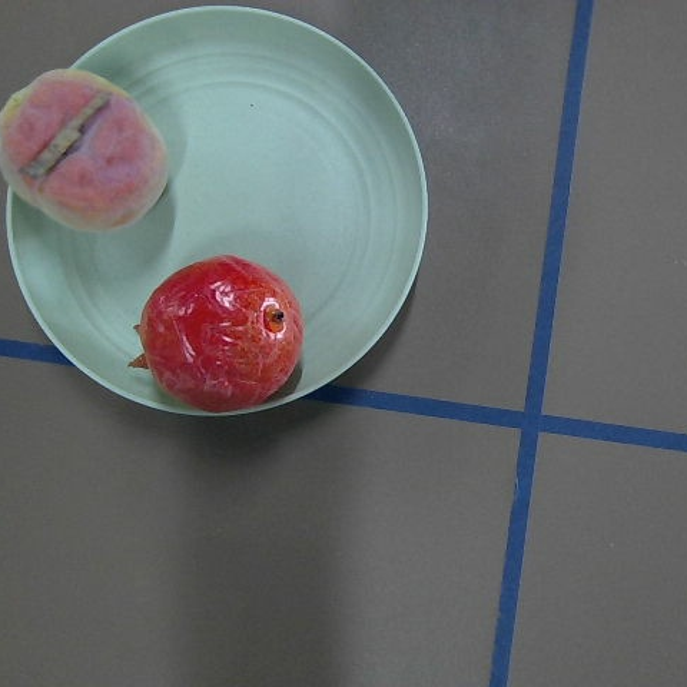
Sweeping your eyes left to right across the picture, which one do you see second, the peach or the red fruit near (219, 328)?
A) the peach
B) the red fruit
-> B
If pixel rows were numbered from the bottom of the photo upward, which of the peach or the red fruit near (219, 328) would sit on a higher-numbered row?
A) the peach
B) the red fruit
-> A
To start with the leftmost of the two items in the image, which should the arm pick up, the red fruit near (219, 328) or the peach?
A) the peach
B) the red fruit
-> A
If you slide a sheet of paper down over the printed photo from its top edge, which of the red fruit near (219, 328) or the peach gets hidden first?
A) the peach
B) the red fruit
-> A
